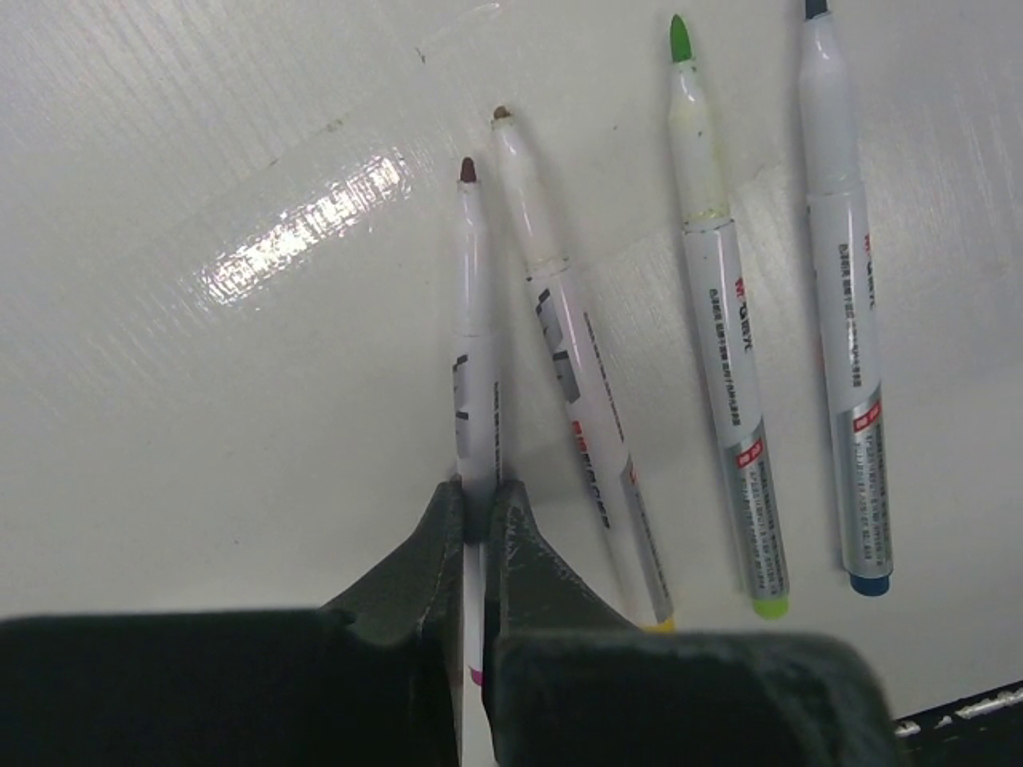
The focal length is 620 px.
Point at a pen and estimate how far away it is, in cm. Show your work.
Position in the image: (708, 227)
Edge pixels: (697, 321), (749, 313)
Size in the image = sqrt((749 - 697)^2 + (321 - 313)^2) = 53 px
Real size: about 1.0 cm
Depth = focal length * real size / size in the image = 620 * 1.0 / 53 = 11.7 cm
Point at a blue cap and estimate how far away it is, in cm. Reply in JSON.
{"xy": [868, 587], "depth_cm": 14.9}
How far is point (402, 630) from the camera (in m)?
0.068
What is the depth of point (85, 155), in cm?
11.7
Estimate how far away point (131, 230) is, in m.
0.123
